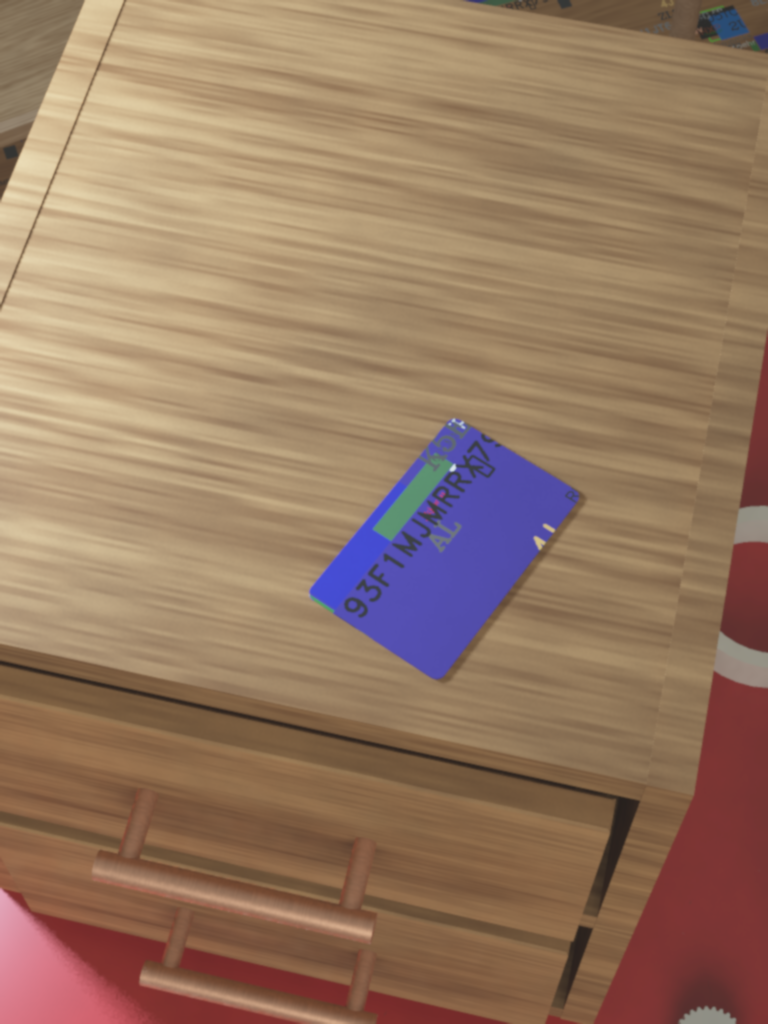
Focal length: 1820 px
- the card located at (444, 548) range from camera: 24.2 inches.
- the spot at pixel (240, 551) depth: 24.2 inches.
- camera depth of the spot at pixel (518, 735): 22.9 inches.
- lens-to-spot at pixel (164, 25) distance: 28.6 inches.
